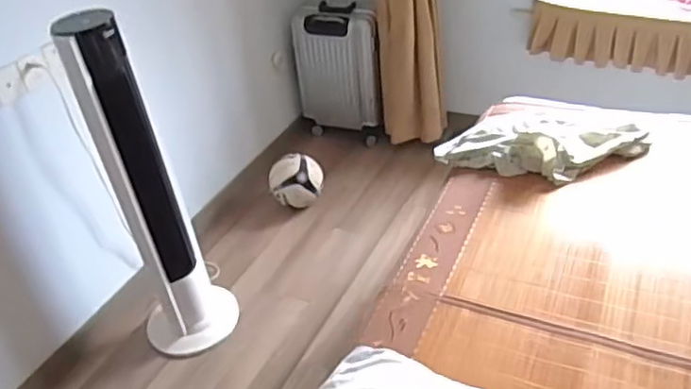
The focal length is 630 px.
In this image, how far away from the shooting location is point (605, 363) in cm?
117.5

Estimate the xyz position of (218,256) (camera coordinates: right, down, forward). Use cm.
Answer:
(-47.0, 22.9, 233.4)

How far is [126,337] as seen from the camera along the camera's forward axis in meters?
1.993

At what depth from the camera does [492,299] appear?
4.372ft

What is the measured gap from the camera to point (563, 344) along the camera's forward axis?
1.224 meters

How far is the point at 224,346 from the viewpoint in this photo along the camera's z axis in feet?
6.552

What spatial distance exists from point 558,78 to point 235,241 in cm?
141.3

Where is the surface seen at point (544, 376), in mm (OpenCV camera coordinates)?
(369, 337, 1172)

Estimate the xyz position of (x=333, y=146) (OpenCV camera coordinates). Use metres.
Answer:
(-0.052, -0.211, 2.793)

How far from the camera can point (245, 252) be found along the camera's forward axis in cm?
234.2

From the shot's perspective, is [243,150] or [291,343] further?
[243,150]

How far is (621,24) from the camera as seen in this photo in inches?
92.03

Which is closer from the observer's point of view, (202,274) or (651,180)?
(651,180)

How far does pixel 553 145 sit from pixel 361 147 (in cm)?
128.9

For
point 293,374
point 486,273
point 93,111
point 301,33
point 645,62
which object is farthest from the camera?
point 301,33

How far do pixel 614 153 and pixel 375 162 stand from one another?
3.824ft

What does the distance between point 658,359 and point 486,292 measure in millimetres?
345

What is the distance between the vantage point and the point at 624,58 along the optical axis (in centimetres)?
237.0

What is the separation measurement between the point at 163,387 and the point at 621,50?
1.987m

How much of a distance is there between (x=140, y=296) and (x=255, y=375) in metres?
0.495

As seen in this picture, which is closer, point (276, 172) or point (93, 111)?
point (93, 111)

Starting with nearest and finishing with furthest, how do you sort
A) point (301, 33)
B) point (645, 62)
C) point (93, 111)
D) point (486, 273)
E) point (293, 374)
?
point (486, 273)
point (93, 111)
point (293, 374)
point (645, 62)
point (301, 33)

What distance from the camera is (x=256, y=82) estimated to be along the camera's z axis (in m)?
2.595
